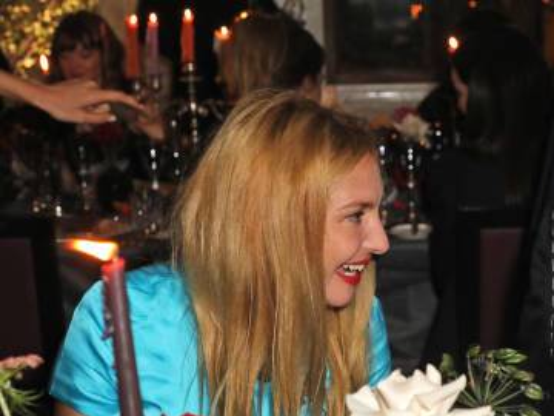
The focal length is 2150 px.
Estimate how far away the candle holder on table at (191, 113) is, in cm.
533.7
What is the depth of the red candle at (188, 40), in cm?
496.8
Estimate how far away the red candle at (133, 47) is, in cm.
511.5
